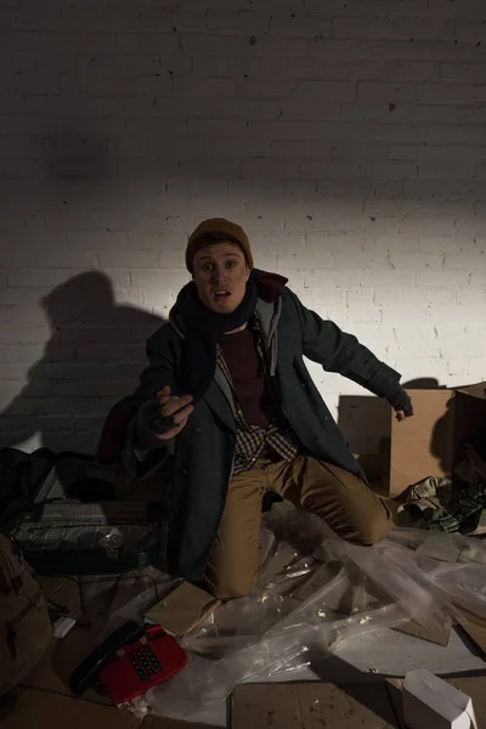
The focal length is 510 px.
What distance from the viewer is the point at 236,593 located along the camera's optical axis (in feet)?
5.26

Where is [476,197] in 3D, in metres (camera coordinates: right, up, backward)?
(1.00, 0.72, -2.18)

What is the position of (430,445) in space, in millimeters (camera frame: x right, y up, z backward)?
(816, -351, -2217)

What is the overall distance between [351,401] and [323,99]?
1.30 m

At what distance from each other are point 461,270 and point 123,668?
78.3 inches

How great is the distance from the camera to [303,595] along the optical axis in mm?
1600

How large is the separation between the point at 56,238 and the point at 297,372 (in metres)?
1.18

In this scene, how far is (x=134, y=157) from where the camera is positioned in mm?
2072

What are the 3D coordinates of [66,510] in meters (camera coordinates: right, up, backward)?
(-0.68, -0.56, -1.95)

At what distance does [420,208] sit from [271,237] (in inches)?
25.8

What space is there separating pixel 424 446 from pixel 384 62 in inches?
62.7

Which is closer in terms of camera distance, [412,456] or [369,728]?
[369,728]

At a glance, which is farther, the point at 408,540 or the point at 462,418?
the point at 462,418

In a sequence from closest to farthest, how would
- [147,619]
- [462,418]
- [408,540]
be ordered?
[147,619] < [408,540] < [462,418]

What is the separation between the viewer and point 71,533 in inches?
72.7

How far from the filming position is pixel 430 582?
160 cm

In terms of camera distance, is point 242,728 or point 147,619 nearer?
point 242,728

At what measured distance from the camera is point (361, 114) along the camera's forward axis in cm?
208

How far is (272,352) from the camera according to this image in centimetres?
166

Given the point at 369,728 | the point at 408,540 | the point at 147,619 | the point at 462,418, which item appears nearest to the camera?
the point at 369,728

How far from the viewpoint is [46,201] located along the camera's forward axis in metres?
2.11

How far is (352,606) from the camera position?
5.08ft

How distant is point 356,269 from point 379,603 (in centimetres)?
133
